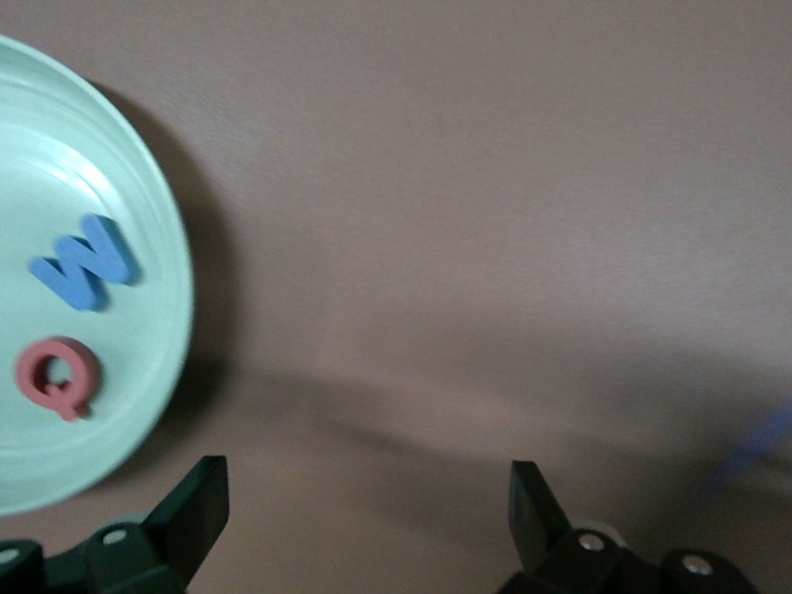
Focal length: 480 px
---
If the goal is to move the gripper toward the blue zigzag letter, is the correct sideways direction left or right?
left
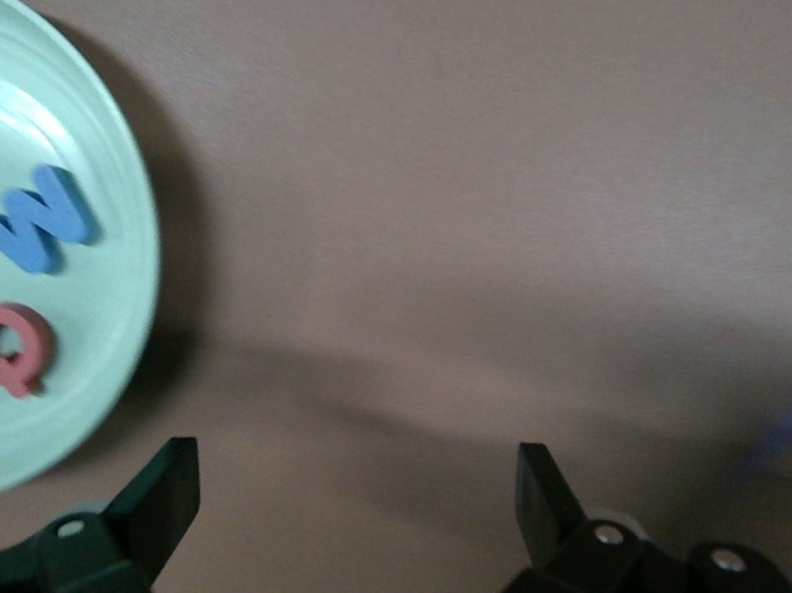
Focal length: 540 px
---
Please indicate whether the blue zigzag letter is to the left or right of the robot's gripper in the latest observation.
left
